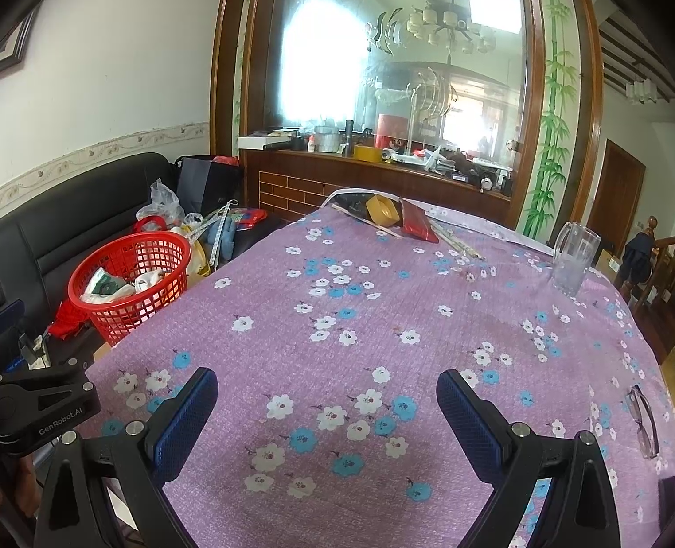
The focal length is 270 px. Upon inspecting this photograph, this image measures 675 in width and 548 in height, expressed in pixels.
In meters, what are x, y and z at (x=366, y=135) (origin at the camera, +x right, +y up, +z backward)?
(0.120, 0.555, -0.982)

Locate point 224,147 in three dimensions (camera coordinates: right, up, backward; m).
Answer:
(-0.635, 0.732, -1.337)

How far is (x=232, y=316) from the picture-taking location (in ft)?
0.97

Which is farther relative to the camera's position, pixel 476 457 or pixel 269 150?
pixel 269 150

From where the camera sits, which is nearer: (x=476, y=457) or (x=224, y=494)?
(x=476, y=457)

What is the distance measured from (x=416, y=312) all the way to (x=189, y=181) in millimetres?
1154

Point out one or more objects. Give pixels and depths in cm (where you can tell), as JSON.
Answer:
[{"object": "glass mug", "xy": [573, 261]}, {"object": "red packet", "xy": [415, 223], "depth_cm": 56.5}, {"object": "yellow box", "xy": [380, 210], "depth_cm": 55.1}, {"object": "purple flowered tablecloth", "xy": [376, 314], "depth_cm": 32.5}]

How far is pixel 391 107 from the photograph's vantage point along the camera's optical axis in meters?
0.97

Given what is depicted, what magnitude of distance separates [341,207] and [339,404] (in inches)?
19.45

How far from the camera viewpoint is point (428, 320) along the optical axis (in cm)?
32.7

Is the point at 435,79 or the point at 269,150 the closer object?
the point at 435,79

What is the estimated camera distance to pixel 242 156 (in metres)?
1.22

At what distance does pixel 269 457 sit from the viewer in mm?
165

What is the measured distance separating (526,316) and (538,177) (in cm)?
80.5

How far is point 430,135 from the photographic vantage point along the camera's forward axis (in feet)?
3.11

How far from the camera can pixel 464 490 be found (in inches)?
5.69

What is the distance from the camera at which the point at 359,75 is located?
3.167 ft

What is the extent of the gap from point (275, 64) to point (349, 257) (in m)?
1.30
